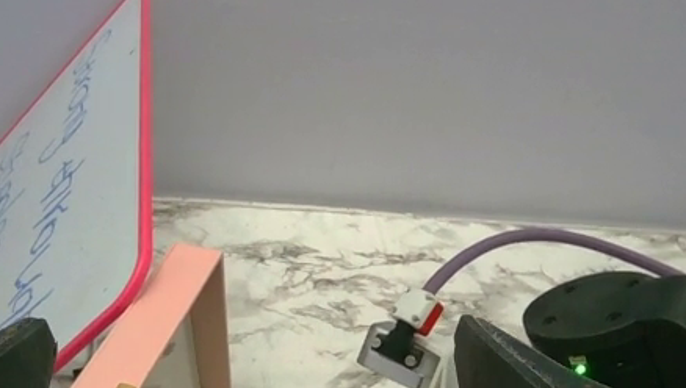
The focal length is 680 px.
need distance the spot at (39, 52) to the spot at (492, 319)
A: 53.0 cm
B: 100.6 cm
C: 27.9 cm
A: 53.0 cm
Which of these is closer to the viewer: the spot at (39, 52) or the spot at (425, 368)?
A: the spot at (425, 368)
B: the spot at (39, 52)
A: the spot at (425, 368)
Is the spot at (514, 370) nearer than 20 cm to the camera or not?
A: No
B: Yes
B: Yes
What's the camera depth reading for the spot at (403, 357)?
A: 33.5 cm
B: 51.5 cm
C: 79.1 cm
A: 33.5 cm
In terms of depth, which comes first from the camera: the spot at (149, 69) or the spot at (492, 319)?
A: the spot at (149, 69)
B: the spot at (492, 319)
A: the spot at (149, 69)
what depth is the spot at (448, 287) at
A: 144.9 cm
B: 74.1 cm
B: 74.1 cm
